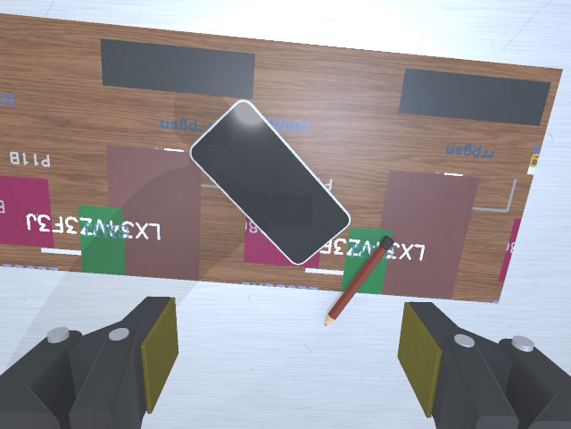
Pixel (568, 190) — depth? 31.8 cm.
Could you figure out which of pixel (512, 311) and pixel (37, 122) is farther away? Pixel (512, 311).
So how far away from us is the pencil at (359, 279) in this picture? 32.8 cm.
